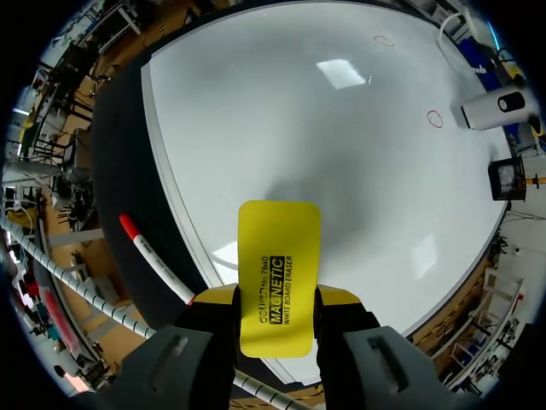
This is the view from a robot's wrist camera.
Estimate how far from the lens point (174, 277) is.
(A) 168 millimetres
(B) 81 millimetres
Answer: (A)
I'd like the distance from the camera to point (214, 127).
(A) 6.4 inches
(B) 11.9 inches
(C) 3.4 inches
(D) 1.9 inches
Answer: (A)
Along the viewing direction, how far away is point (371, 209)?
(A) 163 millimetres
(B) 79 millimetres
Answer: (A)
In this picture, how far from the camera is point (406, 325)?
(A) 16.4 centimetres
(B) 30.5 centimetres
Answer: (A)
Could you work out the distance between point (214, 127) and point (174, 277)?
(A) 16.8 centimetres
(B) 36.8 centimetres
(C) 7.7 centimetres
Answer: (A)
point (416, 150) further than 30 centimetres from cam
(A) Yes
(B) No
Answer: (B)
